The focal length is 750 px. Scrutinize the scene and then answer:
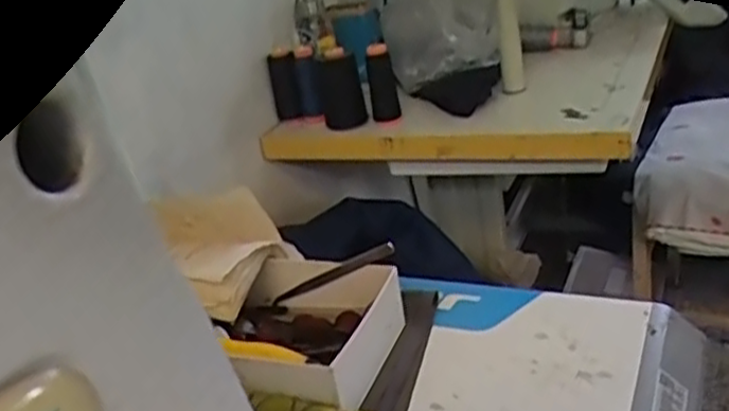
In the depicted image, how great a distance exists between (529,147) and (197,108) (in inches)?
16.85

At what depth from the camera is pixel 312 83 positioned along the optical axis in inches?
42.49

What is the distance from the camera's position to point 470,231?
1278 millimetres

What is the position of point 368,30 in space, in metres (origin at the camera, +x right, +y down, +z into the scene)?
(0.006, -0.267, 1.149)

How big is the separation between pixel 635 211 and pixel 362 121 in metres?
0.630

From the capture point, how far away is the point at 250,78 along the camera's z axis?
1.075 m

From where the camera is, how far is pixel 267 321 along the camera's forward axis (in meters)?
0.621

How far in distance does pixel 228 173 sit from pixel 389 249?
0.511 metres

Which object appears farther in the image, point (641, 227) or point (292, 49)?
point (641, 227)

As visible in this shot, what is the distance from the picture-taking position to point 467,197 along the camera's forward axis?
1.267m

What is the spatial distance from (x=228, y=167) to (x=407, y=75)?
30.0cm

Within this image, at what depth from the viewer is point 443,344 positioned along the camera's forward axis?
1.951ft

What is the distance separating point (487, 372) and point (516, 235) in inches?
52.41

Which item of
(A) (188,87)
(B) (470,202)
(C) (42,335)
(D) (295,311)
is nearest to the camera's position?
(C) (42,335)

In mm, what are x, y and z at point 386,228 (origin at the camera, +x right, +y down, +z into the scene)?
(34, 36, 1193)

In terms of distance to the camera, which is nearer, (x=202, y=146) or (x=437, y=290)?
(x=437, y=290)

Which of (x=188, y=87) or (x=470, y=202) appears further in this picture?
(x=470, y=202)

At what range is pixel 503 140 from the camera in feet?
3.069

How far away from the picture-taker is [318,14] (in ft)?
3.578

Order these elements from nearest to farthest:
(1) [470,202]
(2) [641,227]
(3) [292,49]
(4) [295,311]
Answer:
1. (4) [295,311]
2. (3) [292,49]
3. (1) [470,202]
4. (2) [641,227]

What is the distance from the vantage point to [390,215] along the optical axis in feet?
3.825

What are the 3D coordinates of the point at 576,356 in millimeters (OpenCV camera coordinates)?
(158, 112, 559)

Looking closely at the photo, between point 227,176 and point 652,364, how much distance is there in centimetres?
65.5
